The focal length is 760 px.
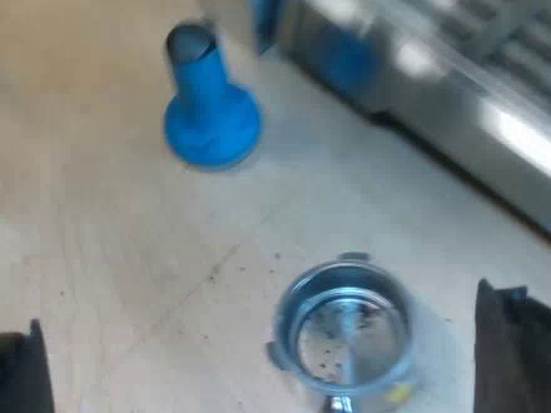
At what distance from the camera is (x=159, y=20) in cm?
45.4

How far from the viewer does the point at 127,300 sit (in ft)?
1.20

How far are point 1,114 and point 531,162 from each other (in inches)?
11.08

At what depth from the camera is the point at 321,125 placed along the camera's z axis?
16.01 inches

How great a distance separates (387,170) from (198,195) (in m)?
0.10

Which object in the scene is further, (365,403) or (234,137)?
(234,137)

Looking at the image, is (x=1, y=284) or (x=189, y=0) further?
(x=189, y=0)

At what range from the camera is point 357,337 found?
33.0cm

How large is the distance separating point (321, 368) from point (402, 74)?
137 millimetres

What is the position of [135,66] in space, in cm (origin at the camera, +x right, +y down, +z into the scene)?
(-8.0, -8.0, 43.7)

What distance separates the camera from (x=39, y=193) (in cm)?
39.9

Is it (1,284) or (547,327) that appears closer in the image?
(547,327)

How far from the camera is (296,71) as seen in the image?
0.42 meters

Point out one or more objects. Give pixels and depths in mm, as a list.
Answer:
- metal holder (347, 338): 331 mm
- slotted drip grille (491, 16): 360 mm

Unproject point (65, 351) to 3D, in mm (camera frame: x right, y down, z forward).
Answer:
(-98, 68, 354)

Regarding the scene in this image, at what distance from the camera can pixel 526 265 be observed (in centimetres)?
35.8

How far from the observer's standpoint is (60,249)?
381 millimetres

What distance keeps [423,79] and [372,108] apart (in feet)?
0.15
